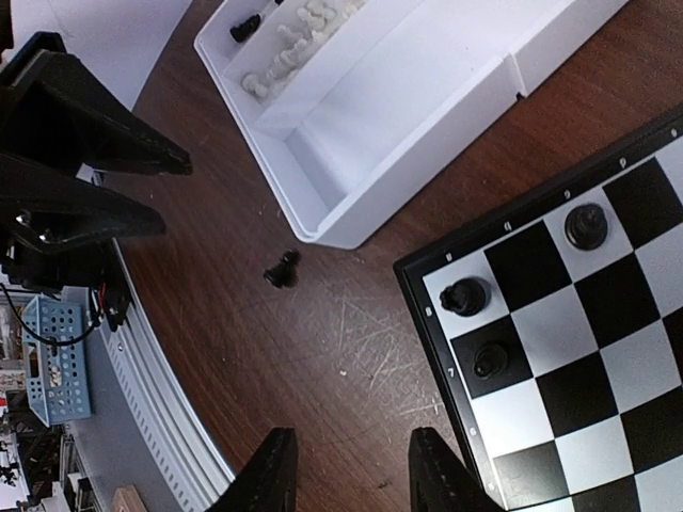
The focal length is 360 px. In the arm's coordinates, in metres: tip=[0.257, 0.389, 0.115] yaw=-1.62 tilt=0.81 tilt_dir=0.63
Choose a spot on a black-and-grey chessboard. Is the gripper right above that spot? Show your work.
Black-and-grey chessboard: at (574, 429)
Going straight down, the gripper lands at: (449, 391)
Error right in the picture ≈ 0.060 m
Error up in the picture ≈ -0.019 m
Picture right, in the arm's axes = (cos(yaw), sin(yaw)) = (cos(-1.62), sin(-1.62)) = (-0.049, -0.999)
Picture up, in the arm's axes = (-sin(yaw), cos(yaw)) = (0.999, -0.049)
Move = error right × picture right + error up × picture up = 0.060 × (-0.049, -0.999) + (-0.019) × (0.999, -0.049) = (-0.022, -0.059) m
New position = tip + move = (0.257, 0.389) + (-0.022, -0.059) = (0.235, 0.330) m
Length of the move = √((-0.022)² + (-0.059)²) = 0.063 m
Lined up (within 0.02 m)? 0.063 ≥ 0.02, so no
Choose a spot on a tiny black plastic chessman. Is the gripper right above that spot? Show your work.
Tiny black plastic chessman: at (281, 276)
Going straight down, the gripper lands at: (449, 391)
Error right in the picture ≈ -0.117 m
Error up in the picture ≈ 0.066 m
Picture right, in the arm's axes = (cos(yaw), sin(yaw)) = (cos(-1.62), sin(-1.62)) = (-0.049, -0.999)
Picture up, in the arm's axes = (-sin(yaw), cos(yaw)) = (0.999, -0.049)
Move = error right × picture right + error up × picture up = -0.117 × (-0.049, -0.999) + 0.066 × (0.999, -0.049) = (0.072, 0.114) m
New position = tip + move = (0.257, 0.389) + (0.072, 0.114) = (0.329, 0.503) m
Length of the move = √(0.072² + 0.114²) = 0.135 m
Lined up (within 0.02 m)? 0.135 ≥ 0.02, so no
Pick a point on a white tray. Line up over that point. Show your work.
White tray: at (387, 104)
Going straight down, the gripper lands at: (449, 391)
Error right in the picture ≈ -0.028 m
Error up in the picture ≈ 0.166 m
Picture right, in the arm's axes = (cos(yaw), sin(yaw)) = (cos(-1.62), sin(-1.62)) = (-0.049, -0.999)
Picture up, in the arm's axes = (-sin(yaw), cos(yaw)) = (0.999, -0.049)
Move = error right × picture right + error up × picture up = -0.028 × (-0.049, -0.999) + 0.166 × (0.999, -0.049) = (0.167, 0.020) m
New position = tip + move = (0.257, 0.389) + (0.167, 0.020) = (0.424, 0.409) m
Length of the move = √(0.167² + 0.020²) = 0.168 m
Lined up to begin with (within 0.02 m)? 0.168 ≥ 0.02, so no
